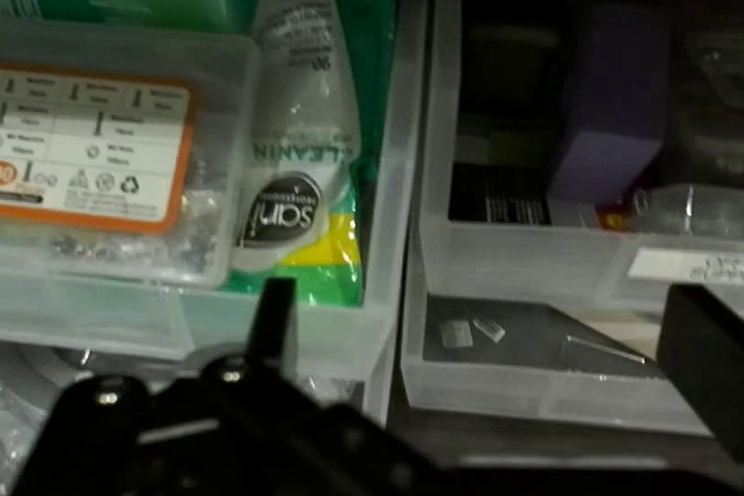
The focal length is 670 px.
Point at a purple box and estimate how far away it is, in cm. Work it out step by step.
Location: (609, 101)
Edges: (598, 208), (634, 5)
Span in the image = √((634 − 598)² + (208 − 5)²) = 206 px
Physical span ≈ 10.5 cm
Depth = focal length × physical span / span in the image = 670 × 10.5 / 206 = 34.2 cm
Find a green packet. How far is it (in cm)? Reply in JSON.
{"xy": [305, 82], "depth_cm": 27.8}
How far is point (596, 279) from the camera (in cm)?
31.8
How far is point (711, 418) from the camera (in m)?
0.140
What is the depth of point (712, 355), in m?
0.139
